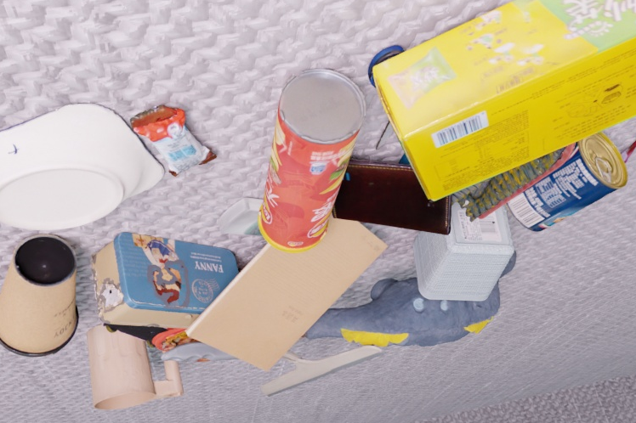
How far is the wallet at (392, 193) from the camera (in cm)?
76.9
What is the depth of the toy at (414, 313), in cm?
102.3
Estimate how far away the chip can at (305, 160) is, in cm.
69.4
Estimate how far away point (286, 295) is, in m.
0.87
